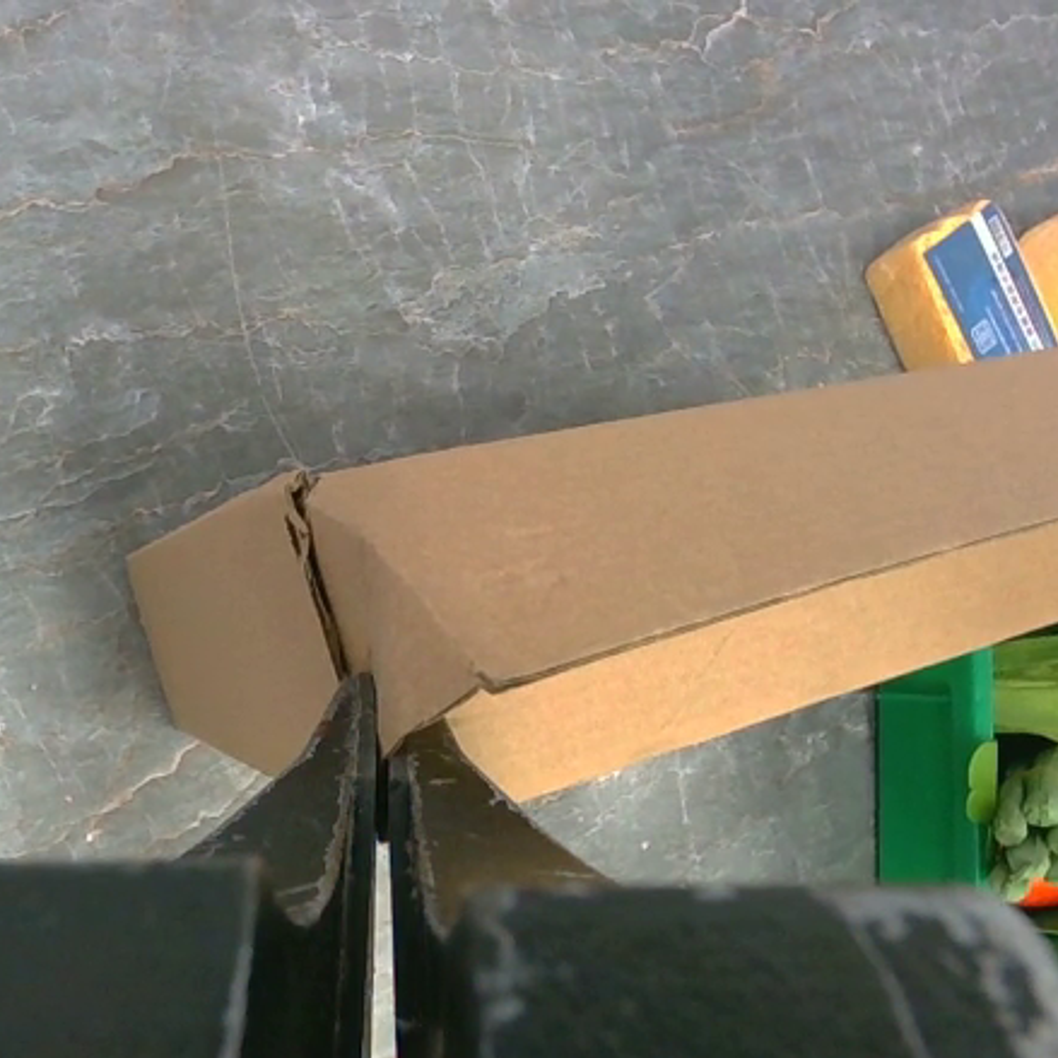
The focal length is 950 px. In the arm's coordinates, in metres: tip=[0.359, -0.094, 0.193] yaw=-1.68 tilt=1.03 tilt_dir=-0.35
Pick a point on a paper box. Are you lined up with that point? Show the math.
Paper box: at (606, 596)
Going straight down, the gripper lands at: (263, 700)
Offset right in the picture ≈ 0.029 m
Offset up in the picture ≈ 0.016 m
Picture right, in the arm's axes = (cos(yaw), sin(yaw)) = (cos(-1.68), sin(-1.68)) = (-0.109, -0.994)
Picture up, in the arm's axes = (-sin(yaw), cos(yaw)) = (0.994, -0.109)
Move = offset right × picture right + offset up × picture up = 0.029 × (-0.109, -0.994) + 0.016 × (0.994, -0.109) = (0.013, -0.031) m
Goal = tip + move = (0.359, -0.094) + (0.013, -0.031) = (0.372, -0.125) m
Distance to move = √(0.013² + (-0.031)²) = 0.034 m
Lined up (within 0.02 m)? 0.034 ≥ 0.02, so no
